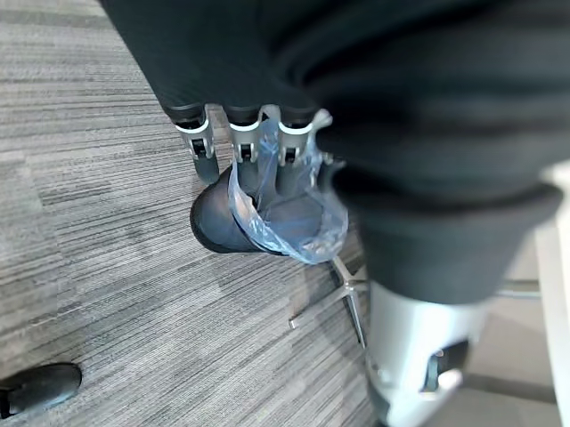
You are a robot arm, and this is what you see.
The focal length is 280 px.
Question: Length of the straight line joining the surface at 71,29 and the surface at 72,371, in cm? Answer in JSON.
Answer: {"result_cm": 61.7}

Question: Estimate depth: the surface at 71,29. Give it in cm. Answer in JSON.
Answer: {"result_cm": 51.7}

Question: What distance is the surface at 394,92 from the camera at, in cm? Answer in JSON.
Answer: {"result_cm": 5.1}

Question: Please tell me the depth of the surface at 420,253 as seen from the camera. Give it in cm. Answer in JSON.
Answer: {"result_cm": 6.7}

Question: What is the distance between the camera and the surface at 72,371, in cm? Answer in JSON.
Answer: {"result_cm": 46.7}

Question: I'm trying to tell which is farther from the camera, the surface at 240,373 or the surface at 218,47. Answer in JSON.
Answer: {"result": "surface at 240,373"}

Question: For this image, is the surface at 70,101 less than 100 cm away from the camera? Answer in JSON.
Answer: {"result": true}

